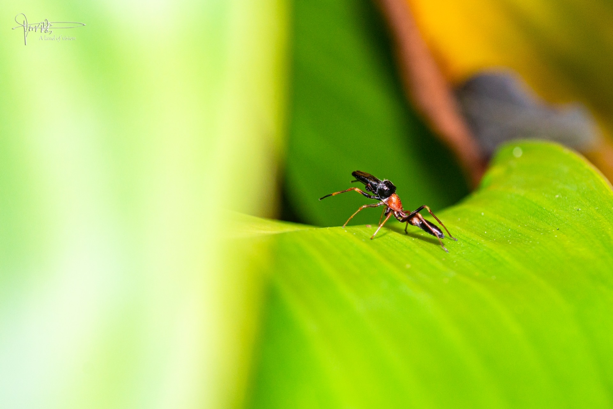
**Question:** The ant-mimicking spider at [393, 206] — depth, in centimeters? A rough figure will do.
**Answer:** 5 centimeters

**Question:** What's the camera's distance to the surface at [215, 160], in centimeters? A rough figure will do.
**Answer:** 2 centimeters

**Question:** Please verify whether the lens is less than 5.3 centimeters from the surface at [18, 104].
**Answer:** yep

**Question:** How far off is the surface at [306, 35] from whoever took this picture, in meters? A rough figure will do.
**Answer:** 0.07 meters

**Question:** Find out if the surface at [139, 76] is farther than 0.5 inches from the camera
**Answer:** yep

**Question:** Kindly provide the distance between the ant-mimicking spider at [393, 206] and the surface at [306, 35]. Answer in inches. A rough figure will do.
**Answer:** 1 inch

